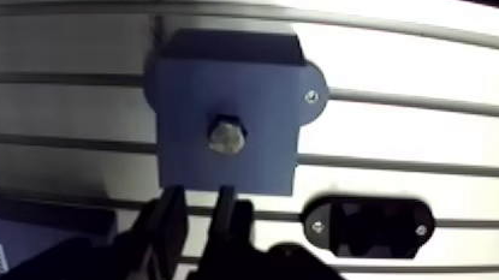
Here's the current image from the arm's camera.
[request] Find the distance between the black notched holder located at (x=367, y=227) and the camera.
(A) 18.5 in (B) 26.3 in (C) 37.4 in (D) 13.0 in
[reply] D
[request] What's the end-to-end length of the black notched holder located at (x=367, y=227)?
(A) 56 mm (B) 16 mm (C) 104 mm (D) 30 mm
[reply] C
